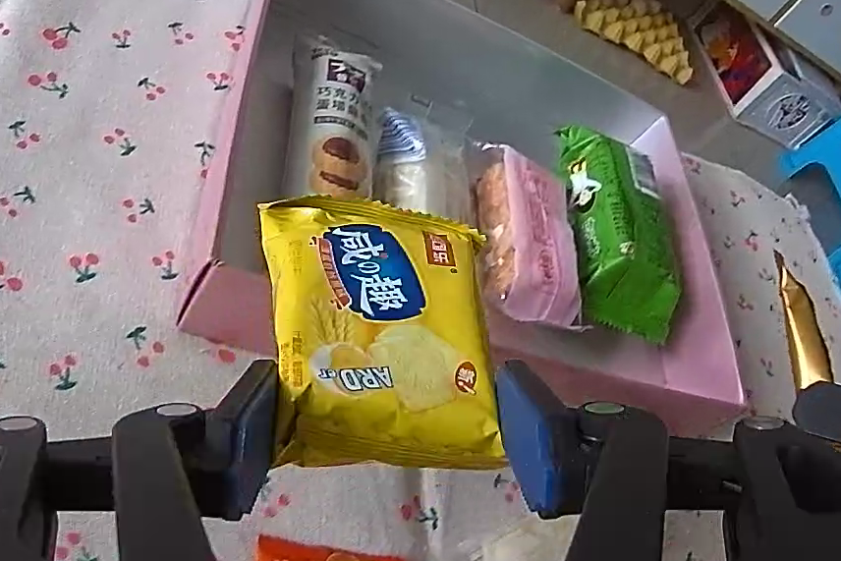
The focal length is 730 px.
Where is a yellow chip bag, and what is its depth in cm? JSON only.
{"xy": [379, 332], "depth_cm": 14.1}
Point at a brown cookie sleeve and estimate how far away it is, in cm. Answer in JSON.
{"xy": [333, 129], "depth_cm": 28.3}
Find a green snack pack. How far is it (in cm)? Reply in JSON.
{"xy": [616, 243], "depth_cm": 32.2}
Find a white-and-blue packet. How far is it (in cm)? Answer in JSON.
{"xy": [413, 163], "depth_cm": 30.6}
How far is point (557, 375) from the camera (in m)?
0.26
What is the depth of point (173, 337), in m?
0.23
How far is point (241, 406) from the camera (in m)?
0.11
